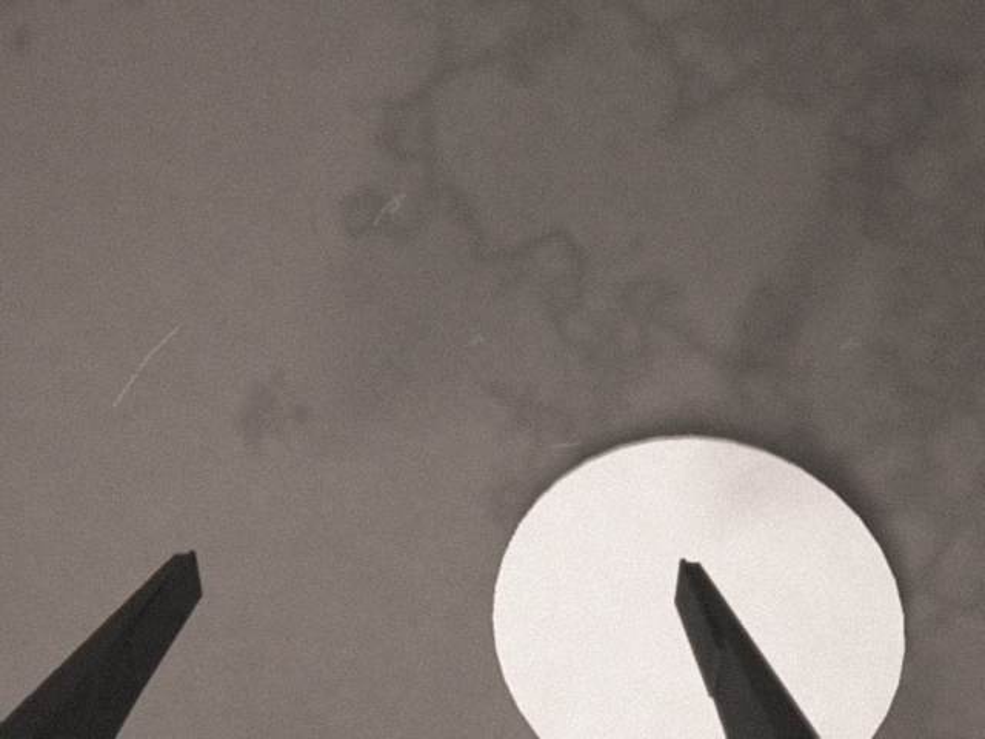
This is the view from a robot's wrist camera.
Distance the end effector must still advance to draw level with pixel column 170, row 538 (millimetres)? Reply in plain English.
The forward offset of pixel column 170, row 538 from the gripper's fingertips along the gripper's axis is 38 millimetres.
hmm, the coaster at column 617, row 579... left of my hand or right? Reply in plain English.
With respect to the fingers, the coaster at column 617, row 579 is located on the right.
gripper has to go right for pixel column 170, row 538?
No
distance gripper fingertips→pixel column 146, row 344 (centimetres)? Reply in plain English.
The separation between the fingertips and pixel column 146, row 344 measures 9.4 centimetres.
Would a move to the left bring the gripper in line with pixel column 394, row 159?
Yes
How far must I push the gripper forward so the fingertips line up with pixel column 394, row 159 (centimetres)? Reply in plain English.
The fingertips would draw level with pixel column 394, row 159 after a forward move of 4.8 centimetres.
